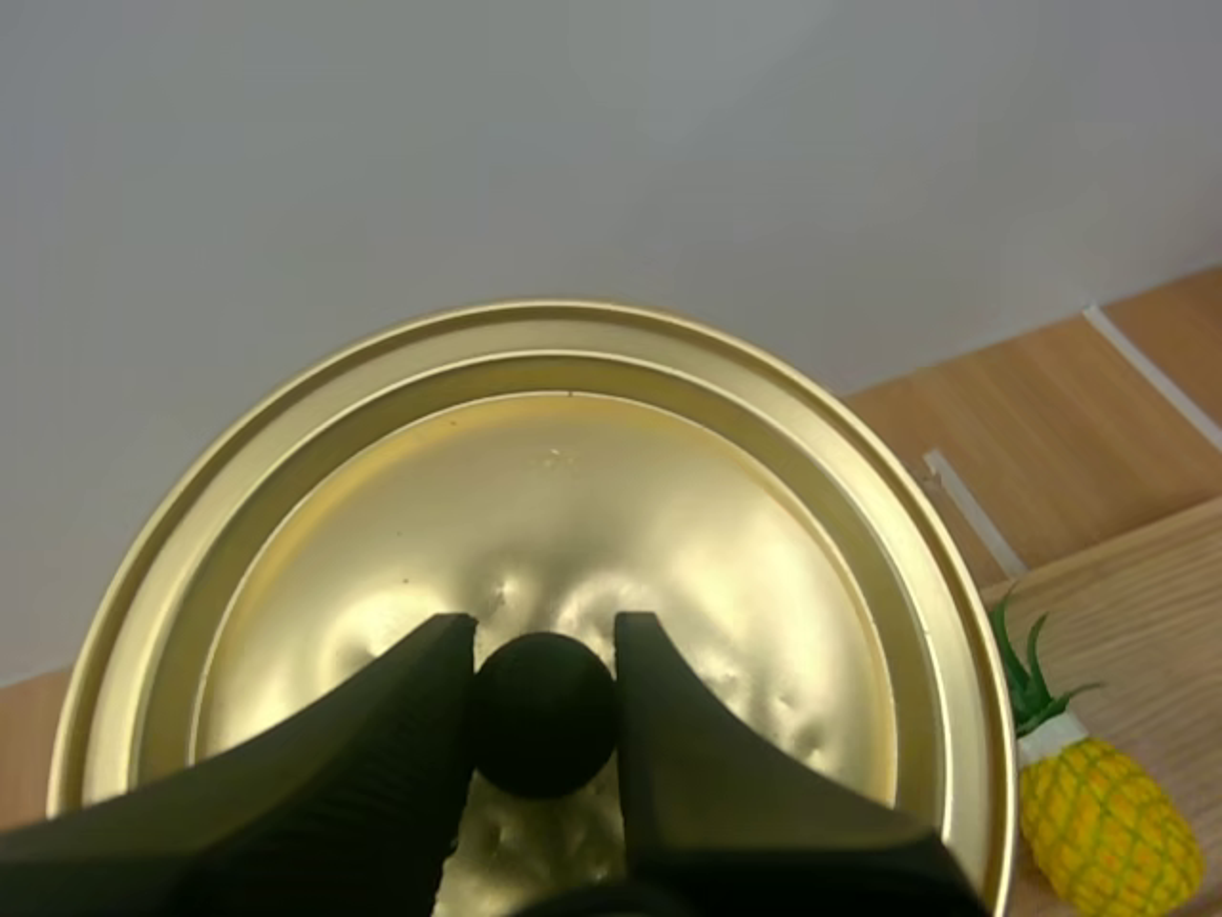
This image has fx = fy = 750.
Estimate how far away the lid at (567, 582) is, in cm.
13.6
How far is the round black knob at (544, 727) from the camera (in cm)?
11.4
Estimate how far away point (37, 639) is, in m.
0.388
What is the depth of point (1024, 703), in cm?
32.1
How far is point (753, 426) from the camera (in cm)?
15.0
